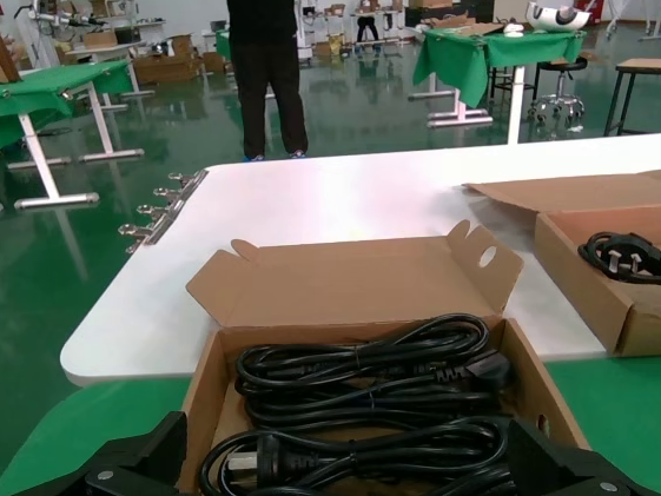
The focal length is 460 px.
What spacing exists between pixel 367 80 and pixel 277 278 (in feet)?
17.34

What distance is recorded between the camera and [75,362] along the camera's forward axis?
0.42 metres

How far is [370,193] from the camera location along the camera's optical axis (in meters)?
0.69

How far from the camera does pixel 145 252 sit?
0.59m

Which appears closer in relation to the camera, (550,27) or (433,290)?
(433,290)

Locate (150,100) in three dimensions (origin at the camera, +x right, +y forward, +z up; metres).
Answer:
(-2.148, 5.454, 1.755)

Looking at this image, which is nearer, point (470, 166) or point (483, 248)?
point (483, 248)

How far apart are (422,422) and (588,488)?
0.750ft

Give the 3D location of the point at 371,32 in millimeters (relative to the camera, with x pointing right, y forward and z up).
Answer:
(548, 6114, 2865)

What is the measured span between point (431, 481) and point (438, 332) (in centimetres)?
11.3

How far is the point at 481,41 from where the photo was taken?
247.8cm

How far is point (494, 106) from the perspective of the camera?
153.20 inches

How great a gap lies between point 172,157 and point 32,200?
39.08 inches

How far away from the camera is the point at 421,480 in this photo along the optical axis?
28.1 cm

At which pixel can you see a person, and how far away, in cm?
[264, 55], 259.5 cm

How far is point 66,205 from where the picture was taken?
276.5 centimetres

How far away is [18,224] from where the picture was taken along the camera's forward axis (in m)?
2.57

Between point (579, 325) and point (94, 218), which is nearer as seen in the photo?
point (579, 325)
